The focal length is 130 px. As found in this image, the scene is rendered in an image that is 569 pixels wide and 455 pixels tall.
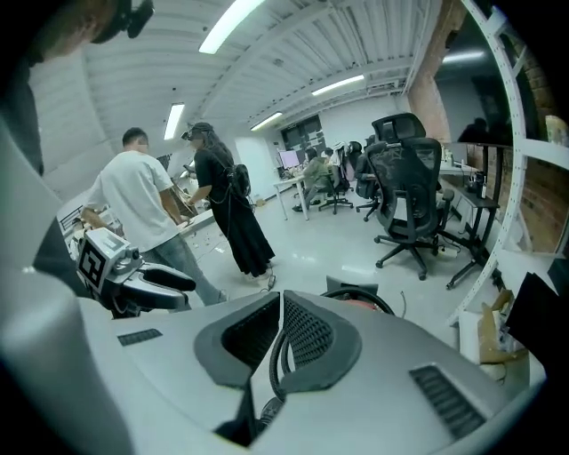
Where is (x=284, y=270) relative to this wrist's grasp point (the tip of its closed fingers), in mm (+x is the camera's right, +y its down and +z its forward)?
(40, 446, 1334)

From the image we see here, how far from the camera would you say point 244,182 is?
3.625 feet

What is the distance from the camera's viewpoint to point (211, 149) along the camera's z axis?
0.954 metres

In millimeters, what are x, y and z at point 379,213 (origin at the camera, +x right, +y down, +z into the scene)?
(841, -101, 1019)

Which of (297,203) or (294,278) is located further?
(297,203)

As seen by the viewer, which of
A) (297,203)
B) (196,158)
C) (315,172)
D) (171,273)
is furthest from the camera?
(297,203)

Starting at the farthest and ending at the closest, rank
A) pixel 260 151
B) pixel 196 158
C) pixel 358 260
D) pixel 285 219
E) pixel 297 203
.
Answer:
pixel 260 151 > pixel 297 203 > pixel 285 219 > pixel 358 260 > pixel 196 158

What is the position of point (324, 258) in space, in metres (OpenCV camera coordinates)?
(0.478, 0.366, 1.439)

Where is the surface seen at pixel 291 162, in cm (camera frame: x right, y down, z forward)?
(19.8, -135.8, 273.7)

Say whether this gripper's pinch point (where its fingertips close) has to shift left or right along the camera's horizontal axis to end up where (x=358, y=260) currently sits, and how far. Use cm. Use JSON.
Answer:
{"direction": "right", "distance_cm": 78.6}

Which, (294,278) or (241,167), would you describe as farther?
(294,278)

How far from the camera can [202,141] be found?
945 millimetres

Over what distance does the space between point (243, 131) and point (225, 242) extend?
385.0cm

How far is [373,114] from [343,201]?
3.546 m

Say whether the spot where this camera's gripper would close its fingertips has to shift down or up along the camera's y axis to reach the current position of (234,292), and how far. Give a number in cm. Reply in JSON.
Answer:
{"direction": "down", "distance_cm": 66.1}

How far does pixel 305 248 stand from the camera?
67.61 inches

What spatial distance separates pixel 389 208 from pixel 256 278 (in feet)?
4.757

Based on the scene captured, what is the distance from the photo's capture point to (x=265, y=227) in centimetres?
274.8

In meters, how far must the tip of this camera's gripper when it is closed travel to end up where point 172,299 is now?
0.161

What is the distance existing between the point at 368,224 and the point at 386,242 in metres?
0.482

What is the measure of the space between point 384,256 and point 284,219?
197.0 centimetres

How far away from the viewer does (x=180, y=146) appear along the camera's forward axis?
10.989 ft

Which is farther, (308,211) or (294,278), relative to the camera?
(308,211)

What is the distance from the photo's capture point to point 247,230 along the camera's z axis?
1229 millimetres

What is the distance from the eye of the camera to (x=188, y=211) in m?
5.767

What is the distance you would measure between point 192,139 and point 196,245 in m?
2.600

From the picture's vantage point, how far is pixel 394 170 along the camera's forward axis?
748 millimetres
